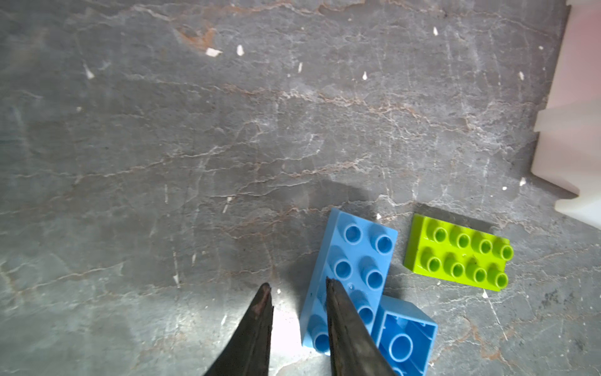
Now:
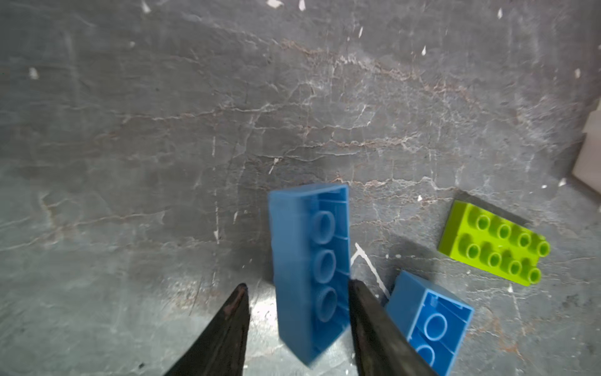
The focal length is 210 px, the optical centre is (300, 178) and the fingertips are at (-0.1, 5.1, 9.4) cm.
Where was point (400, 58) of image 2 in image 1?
[342, 86]
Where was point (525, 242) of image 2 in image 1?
[487, 248]
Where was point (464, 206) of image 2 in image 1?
[422, 220]
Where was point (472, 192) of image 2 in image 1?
[432, 204]
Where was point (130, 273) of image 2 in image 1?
[93, 328]
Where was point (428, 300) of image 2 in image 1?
[390, 320]
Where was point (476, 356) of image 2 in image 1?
[458, 368]
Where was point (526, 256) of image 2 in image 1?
[493, 261]
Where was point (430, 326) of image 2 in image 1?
[395, 347]
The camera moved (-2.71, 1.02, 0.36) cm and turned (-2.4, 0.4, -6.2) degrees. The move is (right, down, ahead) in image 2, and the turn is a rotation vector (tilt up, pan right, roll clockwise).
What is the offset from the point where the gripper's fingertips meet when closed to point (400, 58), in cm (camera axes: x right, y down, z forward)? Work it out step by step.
Same point in image 1: (342, 86)
Lens distortion: small
With the camera's turn undone = (342, 86) rotated by (2.4, -0.4, 6.2) degrees = (352, 81)
Shift in x = 352 - 400 = -48 px
Pixels from centre = 352 - 300 = 52 px
Depth = (focal length * move right - pixels from centre * move ahead) / shift = (210 * (-2.71) - 52 * 0.36) / (-48) = (-569.1 - 18.72) / (-48) = -587.82 / (-48) = 12.2 cm
Right of the camera ~ 5.8 cm
Down from the camera ~ -6.5 cm
From the fingertips = (right, down, depth) - fingertips = (5.8, -6.5, 12.2) - (-0.1, 5.1, 9.4) = (5.9, -11.6, 2.8) cm
Would closing now pinch that exact spot? no
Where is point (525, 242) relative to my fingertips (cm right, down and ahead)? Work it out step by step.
Same point in image 1: (487, 248)
Lens distortion: small
With the camera's turn undone = (487, 248) rotated by (2.4, -0.4, 6.2) degrees = (474, 257)
Shift in x = 474 - 525 = -51 px
Pixels from centre = 474 - 300 = 174 px
Depth = (focal length * move right - pixels from centre * move ahead) / shift = (210 * (-2.71) - 174 * 0.36) / (-51) = (-569.1 - 62.64) / (-51) = -631.74 / (-51) = 12.4 cm
Right of the camera ~ 13.3 cm
Down from the camera ~ 3.5 cm
From the fingertips = (right, down, depth) - fingertips = (13.3, 3.5, 12.4) - (-0.1, 5.1, 9.4) = (13.4, -1.6, 3.0) cm
Would closing now pinch that exact spot? no
